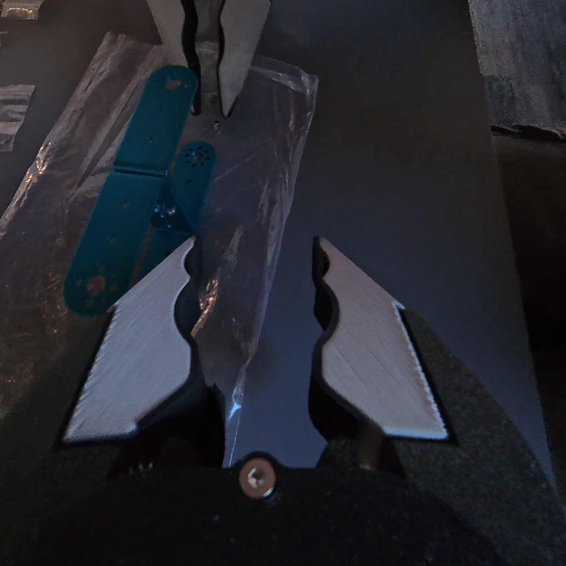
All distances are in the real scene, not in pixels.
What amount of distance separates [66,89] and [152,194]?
0.562 ft

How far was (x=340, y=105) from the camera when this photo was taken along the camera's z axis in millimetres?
217

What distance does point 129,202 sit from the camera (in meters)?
0.128

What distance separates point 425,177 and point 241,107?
0.130m

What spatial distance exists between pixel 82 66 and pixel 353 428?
0.981 feet

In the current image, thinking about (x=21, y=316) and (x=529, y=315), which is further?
(x=529, y=315)

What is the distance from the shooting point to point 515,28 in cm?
133.6

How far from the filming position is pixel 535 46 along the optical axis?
51.37 inches

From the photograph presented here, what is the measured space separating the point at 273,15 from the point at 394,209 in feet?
0.620

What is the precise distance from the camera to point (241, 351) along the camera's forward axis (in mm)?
166

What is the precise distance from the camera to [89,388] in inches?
2.67

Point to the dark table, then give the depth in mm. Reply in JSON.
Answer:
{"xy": [376, 177], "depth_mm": 200}

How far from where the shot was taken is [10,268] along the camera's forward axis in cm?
17.7

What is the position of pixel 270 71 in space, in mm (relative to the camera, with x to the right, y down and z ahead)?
(-10, -154, 226)

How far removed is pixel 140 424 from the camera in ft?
0.204

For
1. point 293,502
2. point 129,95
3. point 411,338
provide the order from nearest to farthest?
point 293,502 → point 411,338 → point 129,95

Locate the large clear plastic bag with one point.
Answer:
(252, 152)

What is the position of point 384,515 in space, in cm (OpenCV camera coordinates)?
(1.5, 3.4, 5.0)

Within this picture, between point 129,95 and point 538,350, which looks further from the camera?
point 538,350
